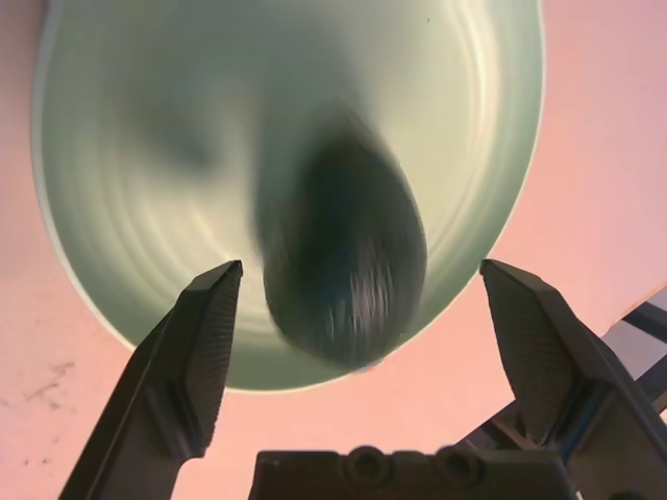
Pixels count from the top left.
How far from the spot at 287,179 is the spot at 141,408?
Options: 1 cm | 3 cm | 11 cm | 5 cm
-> 11 cm
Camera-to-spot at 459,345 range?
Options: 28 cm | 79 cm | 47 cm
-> 28 cm
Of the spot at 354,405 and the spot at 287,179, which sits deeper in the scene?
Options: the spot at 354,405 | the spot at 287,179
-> the spot at 354,405
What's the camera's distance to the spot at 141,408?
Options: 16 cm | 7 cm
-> 7 cm
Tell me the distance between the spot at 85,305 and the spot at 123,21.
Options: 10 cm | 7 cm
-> 10 cm
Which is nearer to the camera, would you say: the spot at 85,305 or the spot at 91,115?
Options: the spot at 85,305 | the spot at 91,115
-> the spot at 91,115
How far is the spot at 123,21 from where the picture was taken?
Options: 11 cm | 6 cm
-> 11 cm
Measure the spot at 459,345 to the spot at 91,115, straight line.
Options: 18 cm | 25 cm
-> 25 cm
